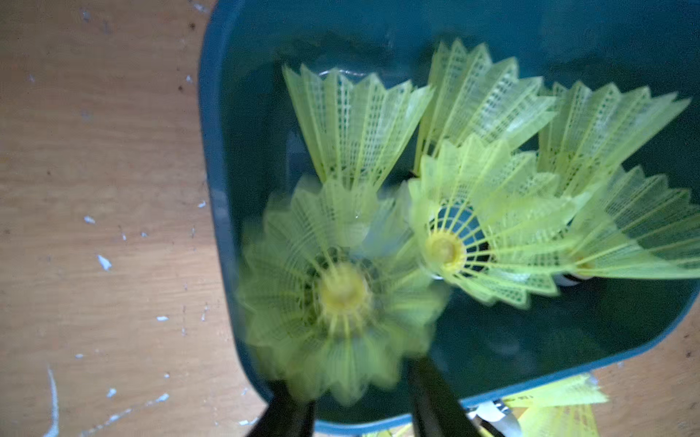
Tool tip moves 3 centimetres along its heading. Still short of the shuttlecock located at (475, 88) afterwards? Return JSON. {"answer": true}
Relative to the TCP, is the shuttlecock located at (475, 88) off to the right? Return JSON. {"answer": true}
